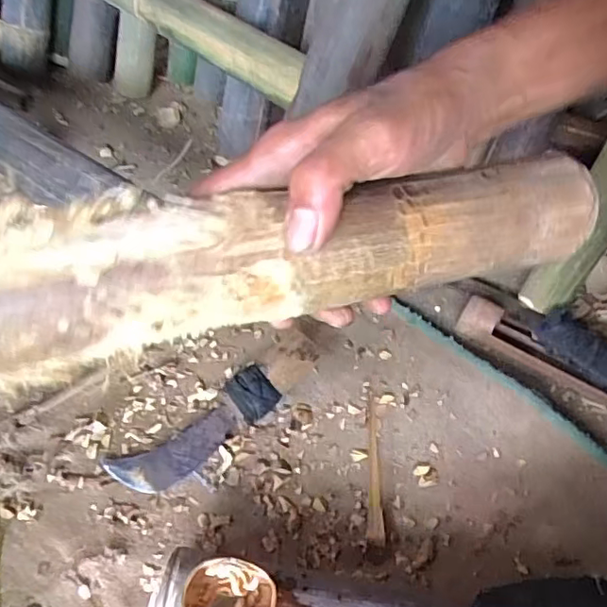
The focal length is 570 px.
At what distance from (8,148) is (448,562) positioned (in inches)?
23.22

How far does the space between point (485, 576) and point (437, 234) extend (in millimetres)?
375

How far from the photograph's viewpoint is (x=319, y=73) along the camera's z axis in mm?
564

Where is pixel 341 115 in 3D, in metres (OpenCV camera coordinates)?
(0.017, -0.085, 0.259)

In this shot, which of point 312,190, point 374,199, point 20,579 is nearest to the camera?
point 312,190

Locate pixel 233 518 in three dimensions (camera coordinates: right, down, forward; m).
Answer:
(-0.065, 0.201, 0.525)

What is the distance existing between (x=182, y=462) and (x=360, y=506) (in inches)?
7.01

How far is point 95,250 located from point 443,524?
43.6 centimetres

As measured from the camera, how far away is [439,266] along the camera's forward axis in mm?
283

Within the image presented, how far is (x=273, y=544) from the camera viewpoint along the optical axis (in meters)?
0.512

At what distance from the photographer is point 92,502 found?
52.7 centimetres

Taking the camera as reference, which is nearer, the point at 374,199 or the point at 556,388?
the point at 374,199

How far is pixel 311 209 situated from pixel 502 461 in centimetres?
44.0

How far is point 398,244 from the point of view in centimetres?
26.7

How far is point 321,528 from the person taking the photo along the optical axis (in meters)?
0.526

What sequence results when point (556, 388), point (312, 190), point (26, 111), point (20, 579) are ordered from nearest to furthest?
point (312, 190) < point (20, 579) < point (556, 388) < point (26, 111)

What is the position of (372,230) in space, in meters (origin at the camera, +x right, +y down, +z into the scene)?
(0.032, -0.034, 0.263)

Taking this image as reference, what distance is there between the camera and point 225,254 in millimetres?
244

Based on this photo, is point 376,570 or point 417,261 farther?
point 376,570

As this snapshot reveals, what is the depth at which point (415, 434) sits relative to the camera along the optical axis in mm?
593

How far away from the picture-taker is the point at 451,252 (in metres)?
0.279

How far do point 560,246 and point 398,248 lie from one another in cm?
9.4
